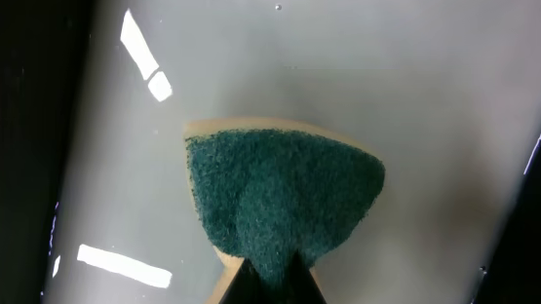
**How much further from the lens than point 284,156 is point 417,185?**
2.9 centimetres

**What's the distance from my viewpoint to point 296,83?**
11.5 centimetres

**Using depth, how far is point 355,75 from point 296,83?**
2.1 centimetres

**Distance of point 462,28 from camera < 8 centimetres? (Y/N)**
N

**What's the range from the camera to point 355,75?**
11.5 centimetres

**how far apart point 462,28 and point 203,100**
9.7 centimetres

**Say how far point 284,156 is from point 447,246.**
8.4 centimetres

